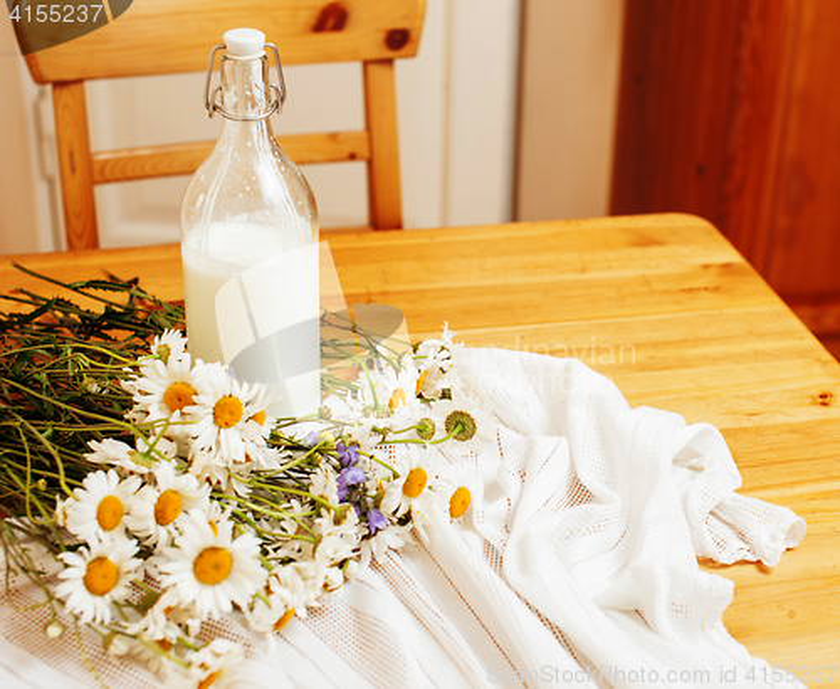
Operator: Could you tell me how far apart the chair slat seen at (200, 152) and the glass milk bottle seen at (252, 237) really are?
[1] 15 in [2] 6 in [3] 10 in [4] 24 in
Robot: [4] 24 in
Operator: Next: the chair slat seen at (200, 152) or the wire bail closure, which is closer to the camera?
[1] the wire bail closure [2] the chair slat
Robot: [1] the wire bail closure
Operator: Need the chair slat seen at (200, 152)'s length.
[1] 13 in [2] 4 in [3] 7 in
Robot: [1] 13 in
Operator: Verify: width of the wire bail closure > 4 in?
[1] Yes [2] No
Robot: [2] No
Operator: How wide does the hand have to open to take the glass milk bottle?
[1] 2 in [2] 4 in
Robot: [2] 4 in
